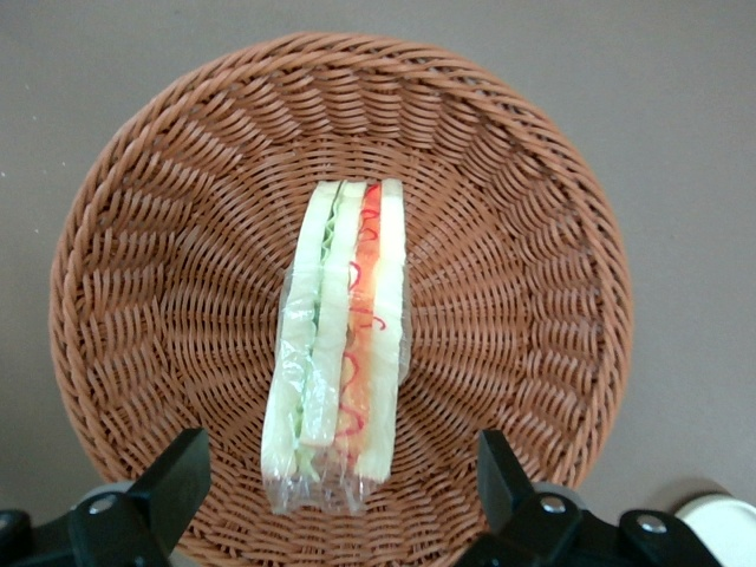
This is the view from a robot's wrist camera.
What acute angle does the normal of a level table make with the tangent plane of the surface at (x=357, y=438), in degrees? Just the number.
60

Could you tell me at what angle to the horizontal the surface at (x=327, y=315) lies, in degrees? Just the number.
31

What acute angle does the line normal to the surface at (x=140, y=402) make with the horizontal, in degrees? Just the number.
31

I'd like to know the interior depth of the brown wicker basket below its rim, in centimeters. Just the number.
4.8

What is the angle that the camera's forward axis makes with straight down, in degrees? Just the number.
7

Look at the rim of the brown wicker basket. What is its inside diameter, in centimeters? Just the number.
26.1

